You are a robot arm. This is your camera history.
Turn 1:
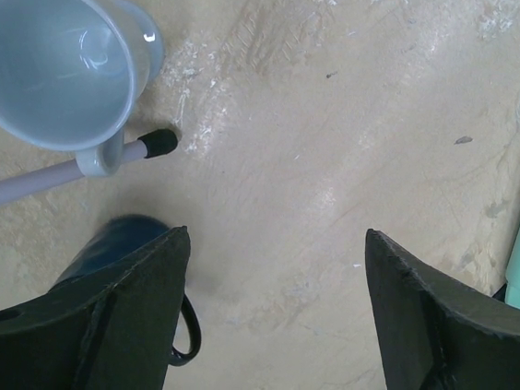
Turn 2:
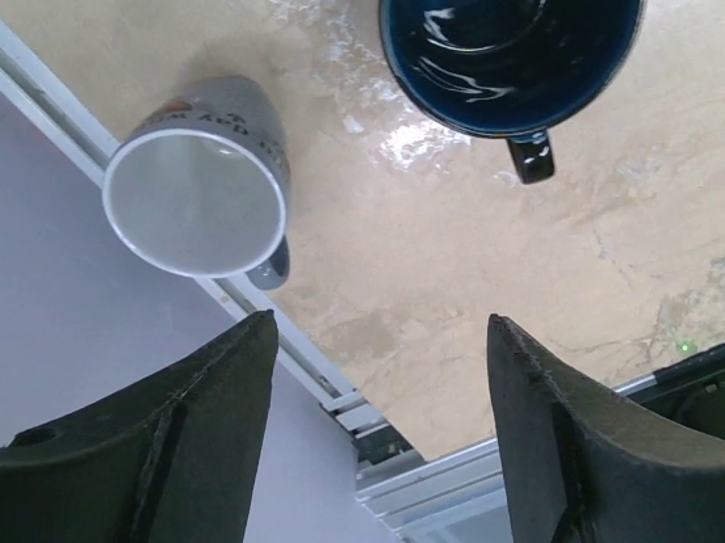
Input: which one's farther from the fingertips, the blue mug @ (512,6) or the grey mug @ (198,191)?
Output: the blue mug
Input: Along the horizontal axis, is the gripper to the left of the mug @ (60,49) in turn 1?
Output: no
